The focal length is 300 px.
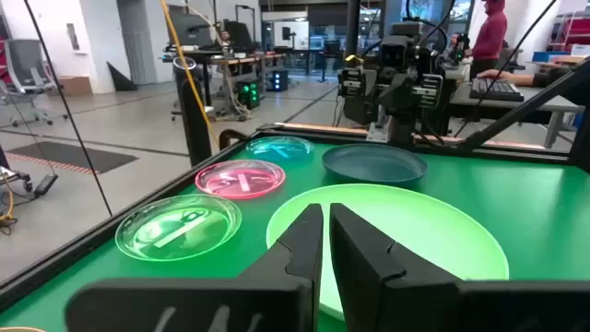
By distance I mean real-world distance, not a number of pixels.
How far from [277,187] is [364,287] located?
0.451 meters

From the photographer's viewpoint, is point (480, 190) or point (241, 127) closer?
point (480, 190)

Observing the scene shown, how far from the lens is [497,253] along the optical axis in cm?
30.0

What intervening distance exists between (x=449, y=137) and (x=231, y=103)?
3969 mm

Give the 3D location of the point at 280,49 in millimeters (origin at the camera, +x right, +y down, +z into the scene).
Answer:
(-310, -2217, 5526)

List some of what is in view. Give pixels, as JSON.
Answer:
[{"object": "desk", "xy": [557, 100]}]

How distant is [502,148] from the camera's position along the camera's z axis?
681 mm

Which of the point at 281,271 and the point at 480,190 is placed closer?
the point at 281,271

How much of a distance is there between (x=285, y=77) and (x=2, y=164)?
170.86 inches

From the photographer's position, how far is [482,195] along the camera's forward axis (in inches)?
19.59

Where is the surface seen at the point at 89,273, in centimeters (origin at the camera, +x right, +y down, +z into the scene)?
(-22.6, 11.4, 32.2)

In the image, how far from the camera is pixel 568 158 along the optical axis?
621 millimetres

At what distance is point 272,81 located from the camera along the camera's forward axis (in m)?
5.692

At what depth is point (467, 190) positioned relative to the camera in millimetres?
512

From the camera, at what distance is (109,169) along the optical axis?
267.5cm

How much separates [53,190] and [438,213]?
111.99 inches

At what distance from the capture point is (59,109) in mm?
4495

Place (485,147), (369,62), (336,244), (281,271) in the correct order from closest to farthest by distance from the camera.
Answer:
(281,271) → (336,244) → (369,62) → (485,147)
